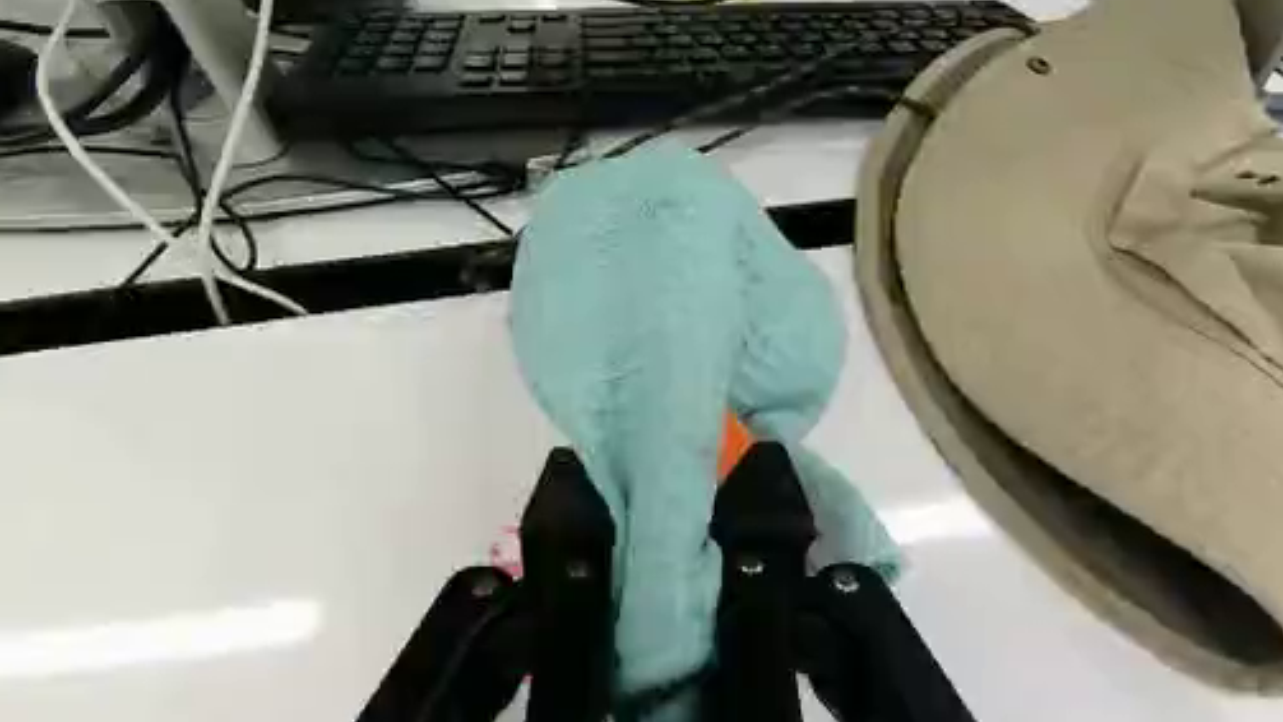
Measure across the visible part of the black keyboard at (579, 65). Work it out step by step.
Actual size ≈ 33.8 cm
Edges: (288, 74), (938, 54)
Size in pixels = √((938 − 288)² + (74 − 54)²) = 650 px
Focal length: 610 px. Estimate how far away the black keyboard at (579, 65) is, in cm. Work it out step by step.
Distance from the camera = focal length × actual size ÷ size in pixels = 610 × 33.8 ÷ 650 = 31.7 cm
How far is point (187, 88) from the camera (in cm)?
26.8
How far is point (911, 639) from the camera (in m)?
0.111
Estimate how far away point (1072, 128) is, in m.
0.286
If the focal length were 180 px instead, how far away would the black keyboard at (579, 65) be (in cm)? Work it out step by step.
Distance from the camera = focal length × actual size ÷ size in pixels = 180 × 33.8 ÷ 650 = 9.4 cm
